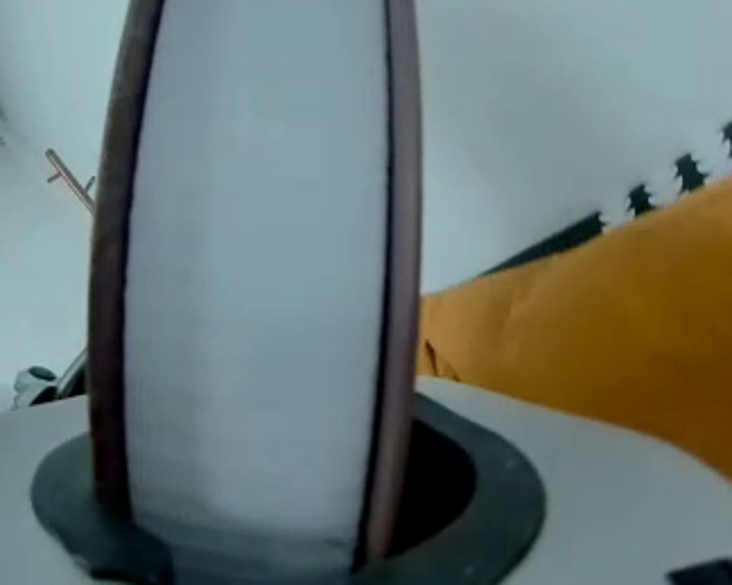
What is the depth value of the spot at pixel column 19, row 269? Measure in millimeters. A rough figure will do.
About 1080 mm.
What is the depth value of the spot at pixel column 340, row 224? Measure in millimeters. A rough figure will do.
About 61 mm.
What is the depth value of the spot at pixel column 362, row 30? Measure in millimeters. A rough figure will do.
About 54 mm.
What is the depth value of the spot at pixel column 599, row 138? Measure in millimeters. A rough figure will do.
About 347 mm.
What is the depth value of the spot at pixel column 107, row 335? Measure in millimeters. A rough figure will do.
About 57 mm.
What is the depth value of the spot at pixel column 98, row 333? Measure in millimeters. A rough figure will do.
About 56 mm.
I need the actual distance from the spot at pixel column 107, row 335 to the spot at pixel column 340, row 224, not the on-screen one. Measure in millimeters. A rough figure will do.
roughly 51 mm
